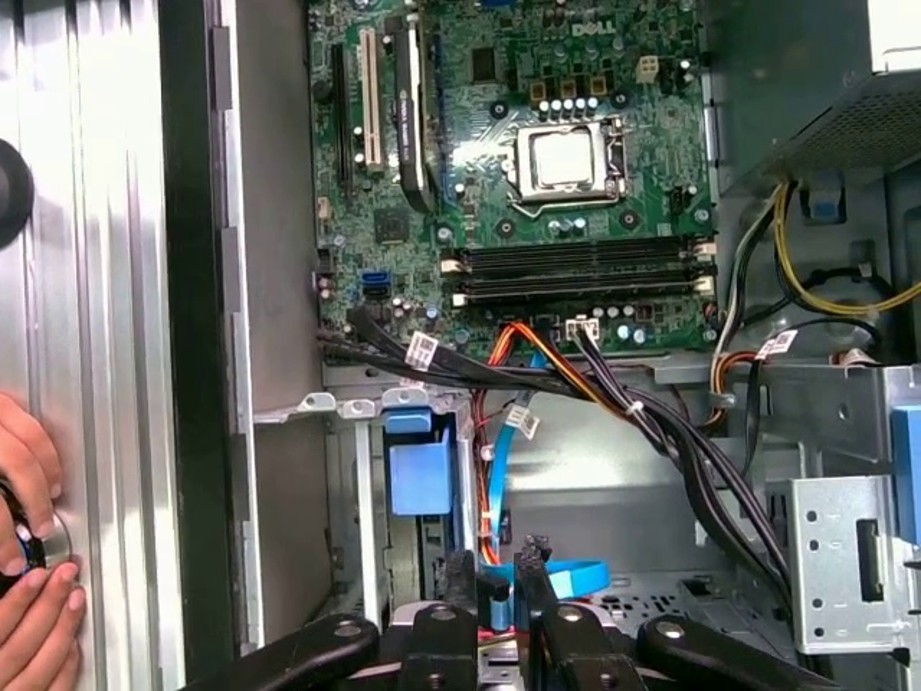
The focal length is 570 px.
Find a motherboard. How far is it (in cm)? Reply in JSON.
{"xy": [510, 147], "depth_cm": 35.5}
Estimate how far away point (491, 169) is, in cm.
35.5
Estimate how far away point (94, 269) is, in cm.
39.2
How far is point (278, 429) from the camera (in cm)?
29.6
